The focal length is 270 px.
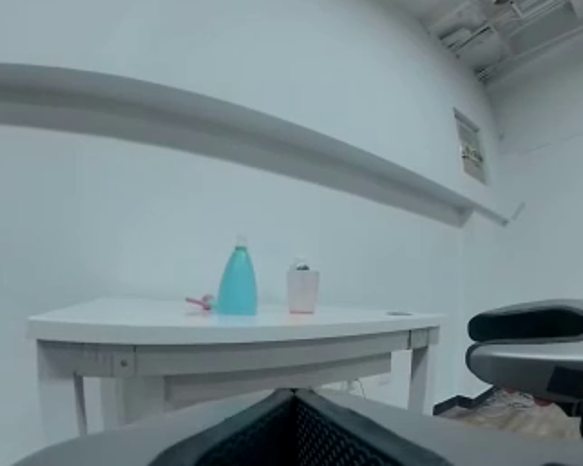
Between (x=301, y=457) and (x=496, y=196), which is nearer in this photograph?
(x=301, y=457)

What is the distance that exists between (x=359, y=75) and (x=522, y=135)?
2.011m

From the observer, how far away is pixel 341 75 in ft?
4.199

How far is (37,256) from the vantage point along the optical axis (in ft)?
2.218

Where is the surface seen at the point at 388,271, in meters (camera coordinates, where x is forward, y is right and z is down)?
(1.427, 0.530, 0.204)

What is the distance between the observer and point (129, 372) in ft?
0.993

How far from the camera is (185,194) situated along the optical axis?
3.155 ft

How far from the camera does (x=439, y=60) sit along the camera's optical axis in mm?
1953

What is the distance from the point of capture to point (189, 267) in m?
0.925

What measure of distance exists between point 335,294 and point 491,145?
2241mm

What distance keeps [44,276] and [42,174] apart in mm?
338

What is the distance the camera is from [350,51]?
53.46 inches

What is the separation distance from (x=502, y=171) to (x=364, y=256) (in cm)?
202.7

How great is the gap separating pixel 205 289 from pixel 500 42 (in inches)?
128.56

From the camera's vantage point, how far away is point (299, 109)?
1.102m

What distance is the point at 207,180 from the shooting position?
1.012 m

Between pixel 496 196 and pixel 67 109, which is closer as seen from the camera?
pixel 67 109

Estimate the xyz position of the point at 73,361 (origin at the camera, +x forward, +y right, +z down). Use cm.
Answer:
(26.7, -27.8, 15.8)

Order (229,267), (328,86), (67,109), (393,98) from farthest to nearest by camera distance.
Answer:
(393,98)
(328,86)
(67,109)
(229,267)

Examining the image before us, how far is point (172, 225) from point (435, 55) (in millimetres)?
2422

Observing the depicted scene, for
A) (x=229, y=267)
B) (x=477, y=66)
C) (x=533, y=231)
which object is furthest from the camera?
(x=477, y=66)

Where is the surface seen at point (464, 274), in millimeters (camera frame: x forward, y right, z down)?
(1842, 1309, 299)

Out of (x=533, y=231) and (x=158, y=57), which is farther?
(x=533, y=231)
